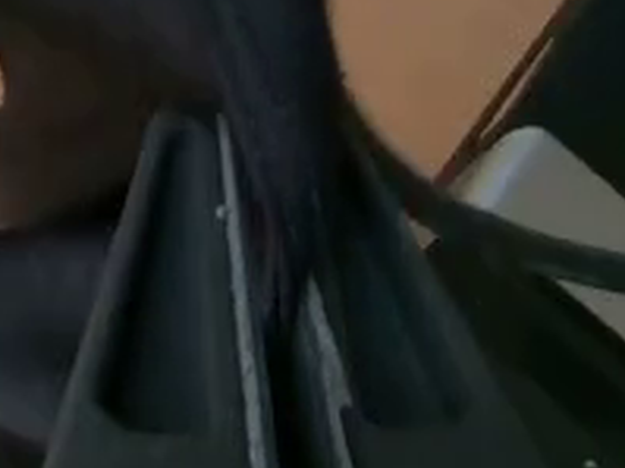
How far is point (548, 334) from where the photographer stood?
17.83 inches

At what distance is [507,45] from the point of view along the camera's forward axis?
1409 mm

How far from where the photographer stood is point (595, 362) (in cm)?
45.4

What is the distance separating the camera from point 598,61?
46.0 centimetres

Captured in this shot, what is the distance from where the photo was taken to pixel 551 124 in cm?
45.0

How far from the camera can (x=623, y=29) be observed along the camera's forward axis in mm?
465

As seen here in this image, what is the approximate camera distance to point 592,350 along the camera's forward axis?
1.484 feet
